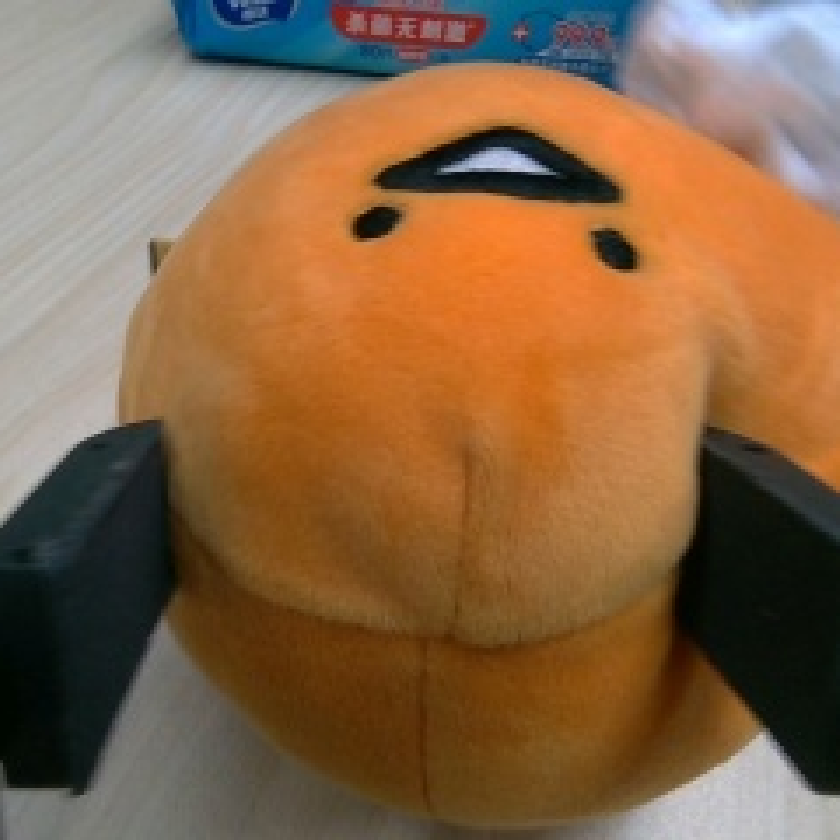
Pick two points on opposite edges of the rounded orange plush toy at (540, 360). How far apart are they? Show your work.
Real span: about 8.9 cm
Endpoints: (304, 758), (680, 127)
Apparent span = sqrt((680 - 304)^2 + (758 - 127)^2) = 735 px
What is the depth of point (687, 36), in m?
0.113
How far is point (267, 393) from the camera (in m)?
0.078
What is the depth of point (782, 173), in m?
0.115
